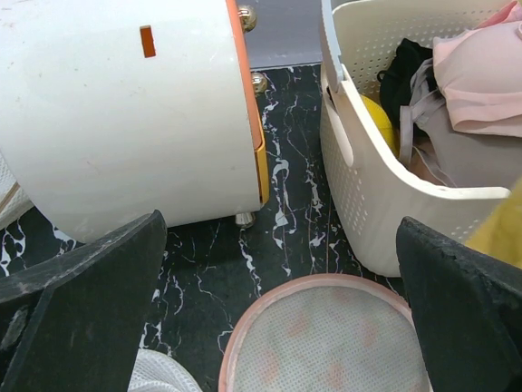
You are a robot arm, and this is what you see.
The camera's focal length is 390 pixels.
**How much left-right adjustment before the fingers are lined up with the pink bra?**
Close to 22 centimeters to the right.

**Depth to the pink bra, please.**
I'd say 35 centimeters.

